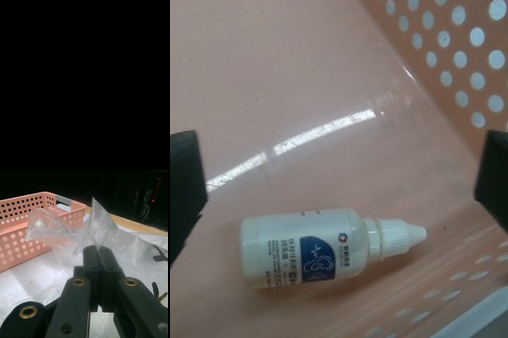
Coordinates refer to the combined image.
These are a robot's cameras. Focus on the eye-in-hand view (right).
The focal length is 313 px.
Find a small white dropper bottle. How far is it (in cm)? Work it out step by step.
Position in the image: (323, 248)
Opposite edges: (241, 253), (424, 237)
Apparent span = √((424 - 241)² + (253 - 237)²) = 184 px
Physical span ≈ 8.2 cm
Distance from the camera = focal length · physical span / apparent span = 313 · 8.2 / 184 = 13.9 cm
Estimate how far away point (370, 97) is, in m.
0.193
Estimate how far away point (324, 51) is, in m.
0.203
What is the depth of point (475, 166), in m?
0.181
